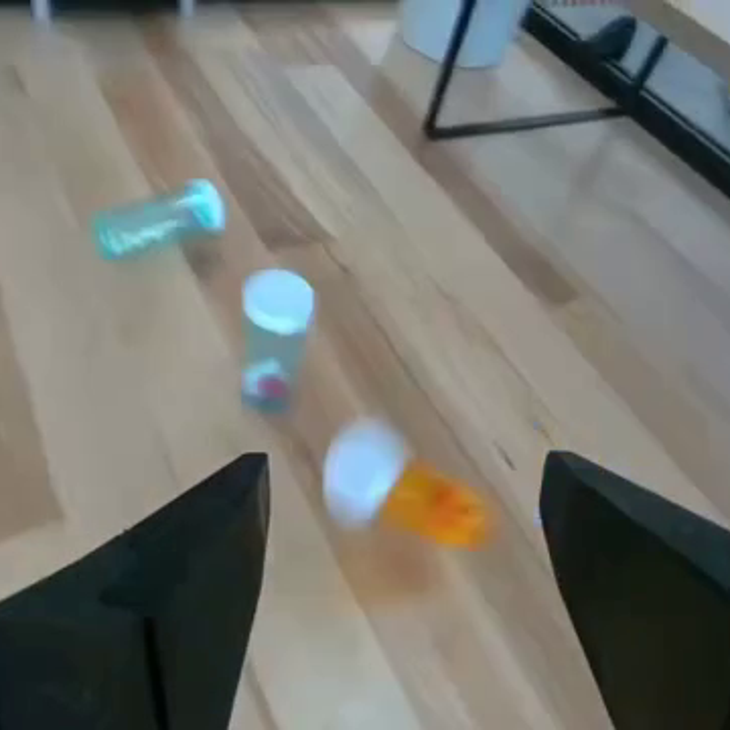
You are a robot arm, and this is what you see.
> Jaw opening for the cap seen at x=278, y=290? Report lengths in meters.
0.026 meters.
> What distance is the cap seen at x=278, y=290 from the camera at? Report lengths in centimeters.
25.0 centimeters.
